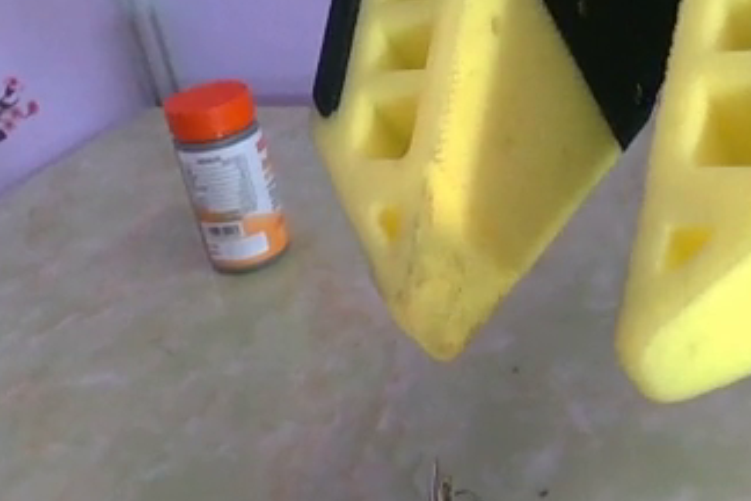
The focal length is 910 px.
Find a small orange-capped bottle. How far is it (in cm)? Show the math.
Location: (209, 117)
Opposite edges: (202, 84), (256, 269)
Span in pixels = √((256 - 202)² + (269 - 84)²) = 193 px
Physical span ≈ 11.6 cm
Distance from the camera = focal length × physical span / span in pixels = 910 × 11.6 / 193 = 54.7 cm
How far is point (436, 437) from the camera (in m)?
0.407
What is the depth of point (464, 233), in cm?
12.8
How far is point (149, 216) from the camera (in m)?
0.673
